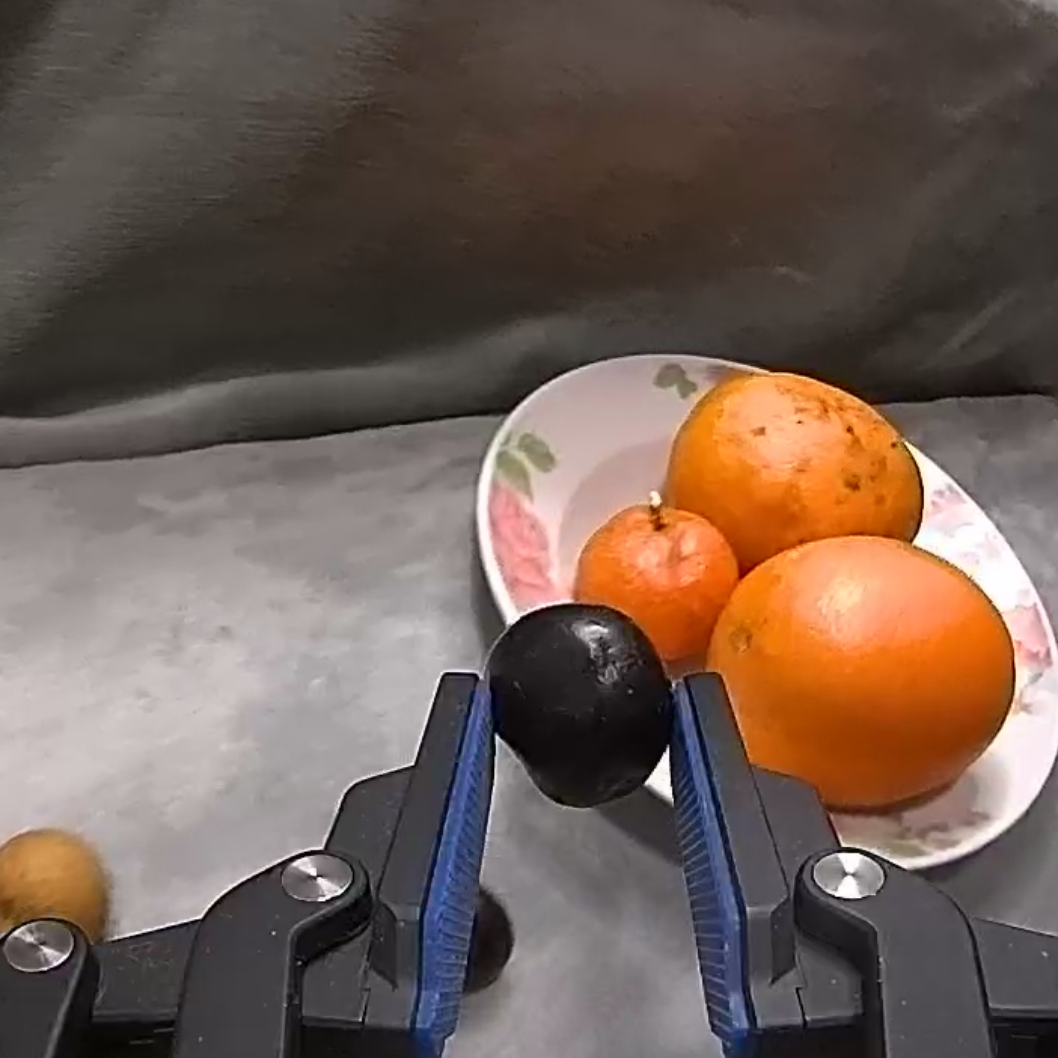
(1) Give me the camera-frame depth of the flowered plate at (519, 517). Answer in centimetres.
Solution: 23.5
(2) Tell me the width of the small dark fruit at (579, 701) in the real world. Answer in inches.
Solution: 0.9
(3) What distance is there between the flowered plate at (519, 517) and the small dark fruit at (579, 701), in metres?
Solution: 0.123
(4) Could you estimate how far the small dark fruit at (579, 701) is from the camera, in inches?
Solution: 4.5
